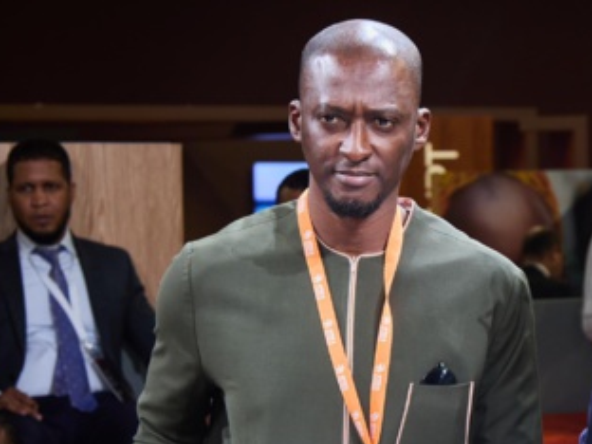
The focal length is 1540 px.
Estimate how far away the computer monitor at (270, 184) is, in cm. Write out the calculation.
Edges: (251, 166), (307, 166)
Actual size ~ 23.2 cm
Size in pixels = 307 - 251 = 56 px
Depth = focal length * actual size / size in pixels = 1540 * 23.2 / 56 = 638.0 cm
